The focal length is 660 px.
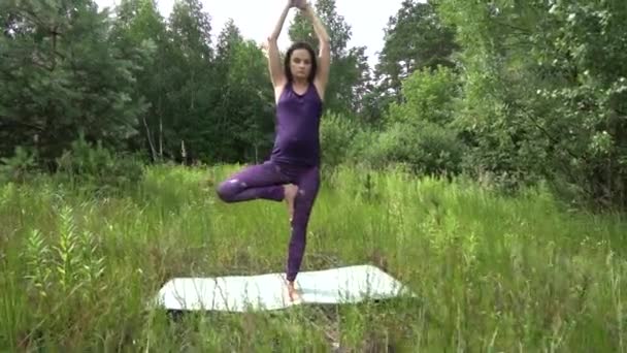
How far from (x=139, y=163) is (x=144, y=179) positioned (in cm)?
22

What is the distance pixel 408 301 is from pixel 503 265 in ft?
3.27

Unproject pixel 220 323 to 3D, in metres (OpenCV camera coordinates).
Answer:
(-0.47, 0.73, 3.29)

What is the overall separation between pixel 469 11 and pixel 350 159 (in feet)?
14.8

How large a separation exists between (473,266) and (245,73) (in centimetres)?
4476

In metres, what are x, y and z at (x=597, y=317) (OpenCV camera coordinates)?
(1.31, 0.65, 3.05)

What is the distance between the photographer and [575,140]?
27.8 feet

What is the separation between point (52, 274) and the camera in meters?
3.35

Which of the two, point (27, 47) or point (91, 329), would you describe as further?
point (27, 47)

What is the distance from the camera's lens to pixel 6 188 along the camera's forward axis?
6438 mm

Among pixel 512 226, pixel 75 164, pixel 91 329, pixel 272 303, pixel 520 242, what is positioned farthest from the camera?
pixel 75 164

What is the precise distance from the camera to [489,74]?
913 centimetres

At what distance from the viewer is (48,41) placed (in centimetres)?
830

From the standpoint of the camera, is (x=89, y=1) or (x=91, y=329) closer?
(x=91, y=329)

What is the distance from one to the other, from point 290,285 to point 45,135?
5.55 m

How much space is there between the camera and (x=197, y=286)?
4.25 m

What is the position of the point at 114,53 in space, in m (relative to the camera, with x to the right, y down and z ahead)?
(-2.58, -1.60, 8.55)

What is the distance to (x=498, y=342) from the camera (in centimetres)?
276

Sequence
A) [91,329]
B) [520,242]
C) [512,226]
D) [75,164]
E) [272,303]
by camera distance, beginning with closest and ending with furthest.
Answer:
[91,329]
[272,303]
[520,242]
[512,226]
[75,164]

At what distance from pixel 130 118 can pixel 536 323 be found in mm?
6786

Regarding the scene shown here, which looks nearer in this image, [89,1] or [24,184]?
[24,184]

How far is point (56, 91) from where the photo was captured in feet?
25.7

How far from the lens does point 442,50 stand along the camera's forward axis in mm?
48438
